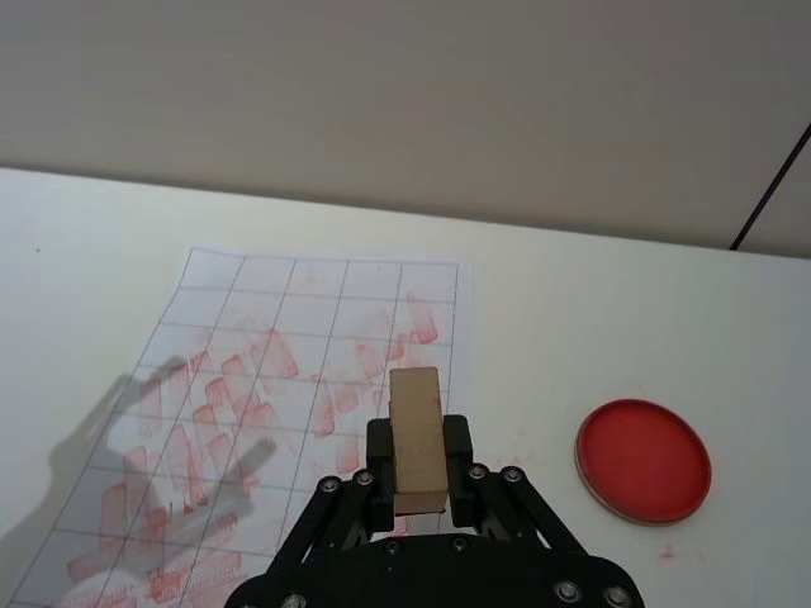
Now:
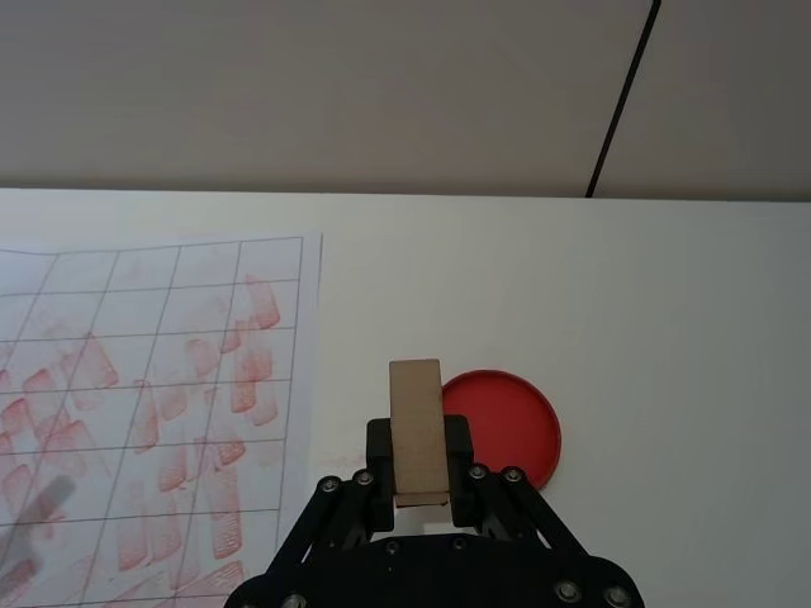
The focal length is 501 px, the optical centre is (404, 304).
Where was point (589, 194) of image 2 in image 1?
[734, 247]
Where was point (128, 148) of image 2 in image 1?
[310, 172]
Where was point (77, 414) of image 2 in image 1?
[266, 397]
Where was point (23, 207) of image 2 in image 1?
[216, 214]
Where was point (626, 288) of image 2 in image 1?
[770, 343]
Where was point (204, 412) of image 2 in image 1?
[373, 410]
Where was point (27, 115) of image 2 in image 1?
[236, 140]
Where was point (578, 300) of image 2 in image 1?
[720, 350]
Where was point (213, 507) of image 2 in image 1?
hidden
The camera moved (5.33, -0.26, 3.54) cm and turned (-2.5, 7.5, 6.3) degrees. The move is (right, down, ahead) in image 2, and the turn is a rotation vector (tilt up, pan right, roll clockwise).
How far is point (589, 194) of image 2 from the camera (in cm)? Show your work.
Match in image 1: (734, 247)
Lens distortion: small
Without the rotation = (734, 247) rotated by (2.5, -7.5, -6.3) degrees = (640, 199)
Parallax in x = 640 − 589 = 51 px
Pixels from centre = 640 − 404 = 236 px
Depth = (focal length × move right − pixels from centre × move ahead) ÷ parallax = (501 × 5.33 − 236 × 3.54) ÷ 51 = (2670.33 − 835.44) ÷ 51 = 1834.89 ÷ 51 = 36.0 cm
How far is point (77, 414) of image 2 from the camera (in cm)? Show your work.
Match in image 1: (266, 397)
Lens distortion: small
Without the rotation = (266, 397) rotated by (2.5, -7.5, -6.3) degrees = (204, 397)
Parallax in x = 204 − 77 = 127 px
Pixels from centre = 204 − 404 = -200 px
Depth = (focal length × move right − pixels from centre × move ahead) ÷ parallax = (501 × 5.33 − (-200) × 3.54) ÷ 127 = (2670.33 − (-708)) ÷ 127 = 3378.33 ÷ 127 = 26.6 cm
